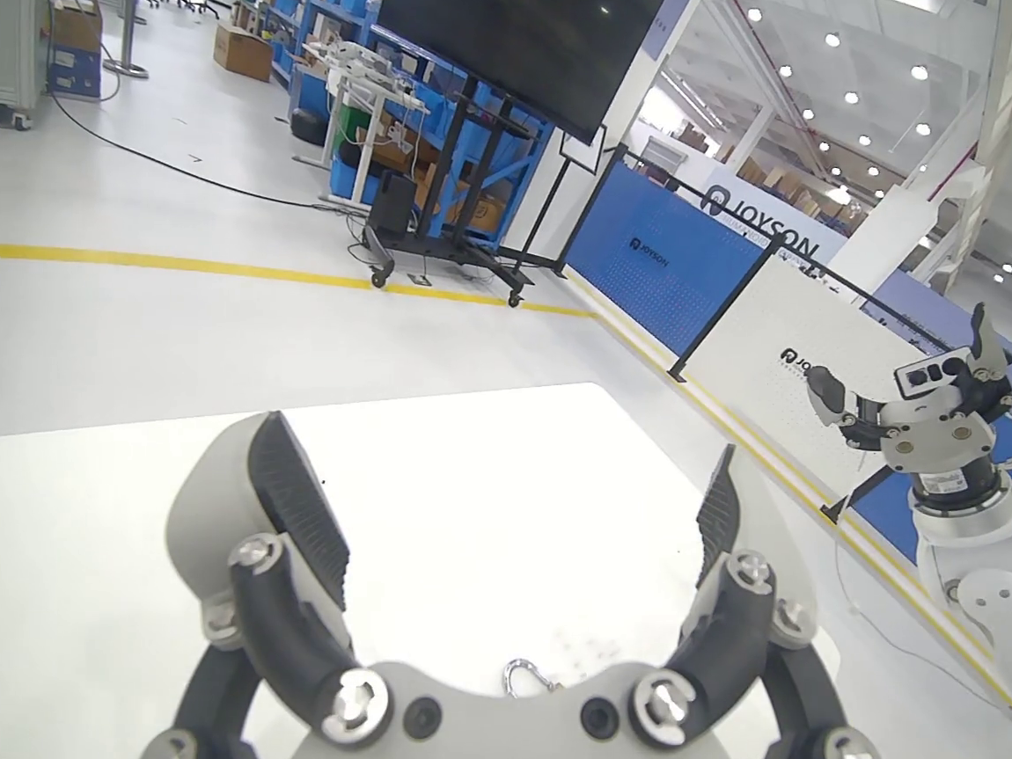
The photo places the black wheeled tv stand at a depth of 264 cm.
